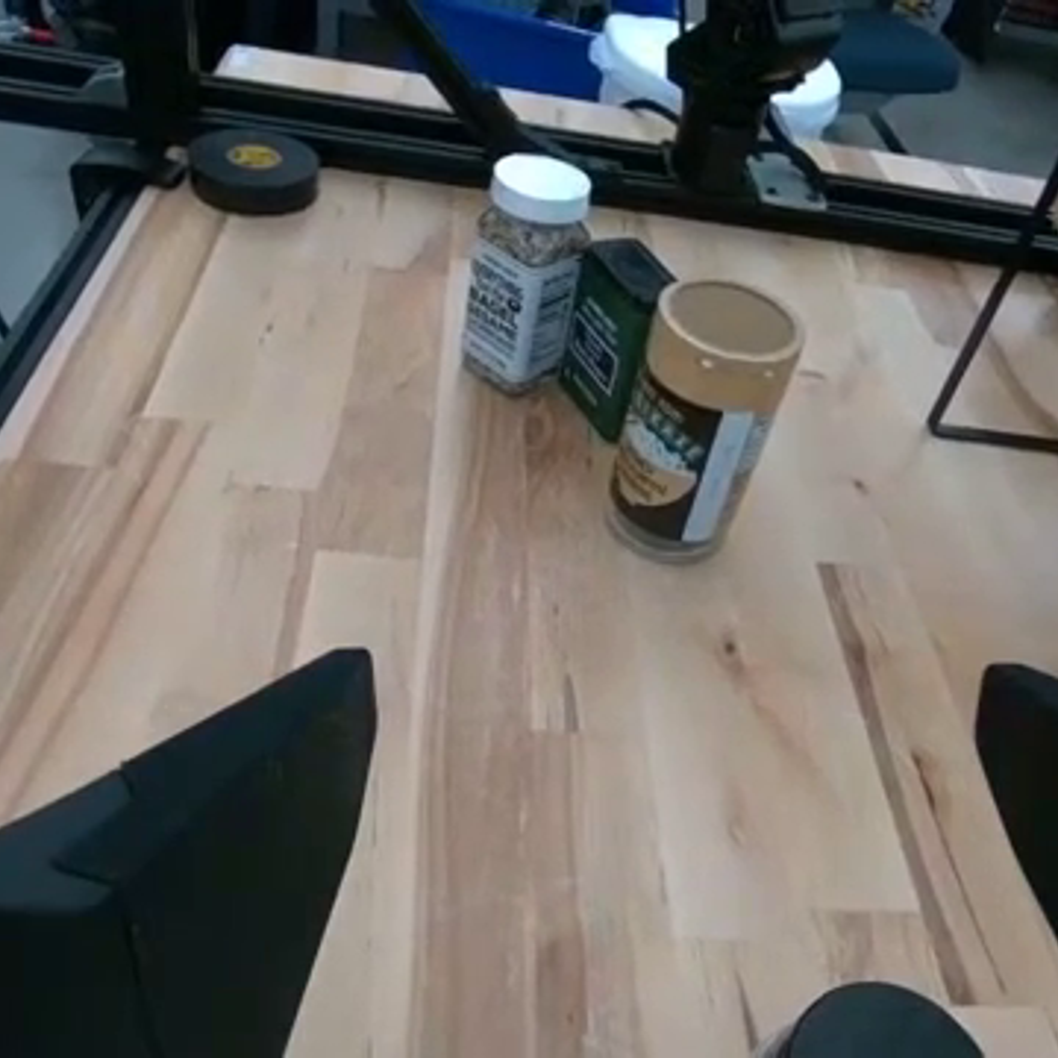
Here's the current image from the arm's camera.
Sweeping your eyes across the image from left to right, which do you reach first, the tan cylinder located at x=727, y=333 or the white-lidded jar located at x=533, y=233?
Answer: The white-lidded jar.
A tight bounding box around the white-lidded jar located at x=533, y=233 must grow to also include the tan cylinder located at x=727, y=333. Which side edge has to be pushed outward, the right or left one?
Answer: Right.
